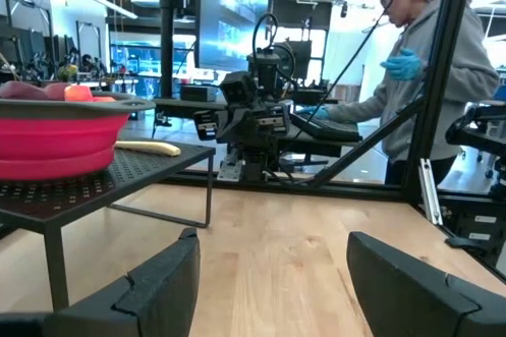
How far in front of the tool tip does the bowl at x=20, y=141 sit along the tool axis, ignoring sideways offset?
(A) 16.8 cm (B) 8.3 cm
A

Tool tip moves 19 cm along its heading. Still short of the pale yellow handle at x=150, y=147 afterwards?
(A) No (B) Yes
B

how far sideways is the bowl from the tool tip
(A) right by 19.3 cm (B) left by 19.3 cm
B

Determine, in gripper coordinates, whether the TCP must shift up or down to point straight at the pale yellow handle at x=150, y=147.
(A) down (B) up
A

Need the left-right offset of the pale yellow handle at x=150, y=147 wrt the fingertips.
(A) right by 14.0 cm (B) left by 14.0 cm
B

